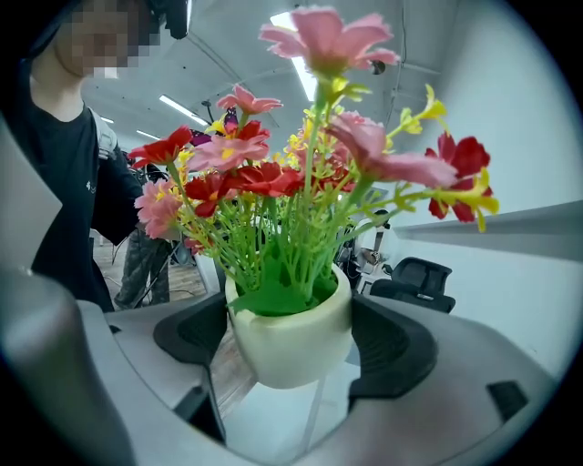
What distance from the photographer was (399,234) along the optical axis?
6.237ft

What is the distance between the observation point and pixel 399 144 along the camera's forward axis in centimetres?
190.8

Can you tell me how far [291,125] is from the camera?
2860 mm

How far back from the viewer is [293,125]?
284.2cm

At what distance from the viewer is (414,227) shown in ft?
4.36

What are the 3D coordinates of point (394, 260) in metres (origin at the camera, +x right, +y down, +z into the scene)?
(1.696, 0.499, 1.852)

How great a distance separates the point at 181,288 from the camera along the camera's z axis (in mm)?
1378

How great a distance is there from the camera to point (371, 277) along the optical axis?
1.57 meters

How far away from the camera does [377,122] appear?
182.5 cm

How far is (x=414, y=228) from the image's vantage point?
1370 mm
